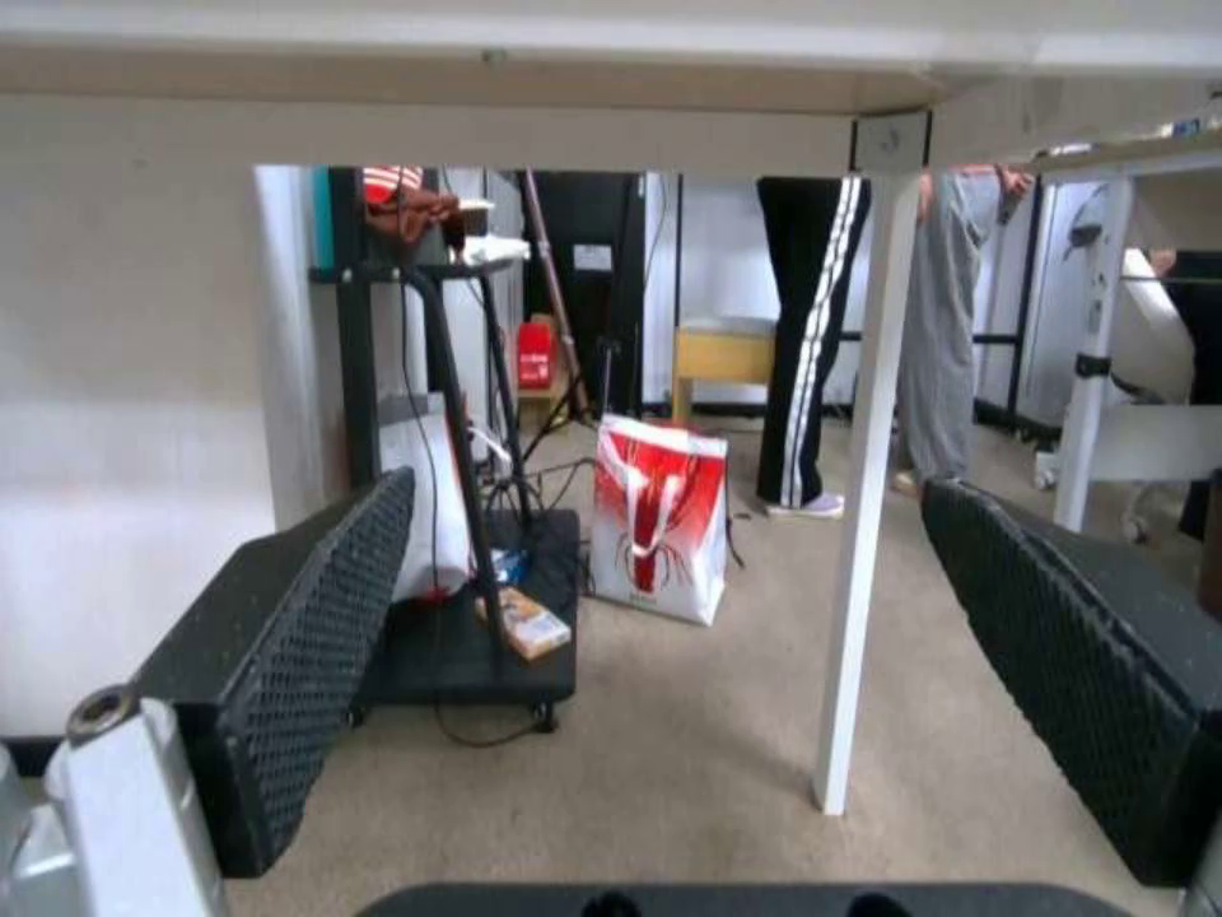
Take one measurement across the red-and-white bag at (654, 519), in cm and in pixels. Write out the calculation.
Physical size ≈ 29.7 cm
Opposite edges: (592, 516), (727, 523)
Apparent size = √((727 - 592)² + (523 - 516)²) = 135 px
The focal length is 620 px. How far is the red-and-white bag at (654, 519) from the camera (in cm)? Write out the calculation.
Distance from the camera = focal length × physical size / apparent size = 620 × 29.7 / 135 = 136.4 cm
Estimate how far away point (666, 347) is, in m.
2.911
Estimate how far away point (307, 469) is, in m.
0.981
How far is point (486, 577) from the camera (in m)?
1.042
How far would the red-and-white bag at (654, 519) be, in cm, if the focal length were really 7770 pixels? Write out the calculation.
Distance from the camera = focal length × physical size / apparent size = 7770 × 29.7 / 135 = 1709.4 cm
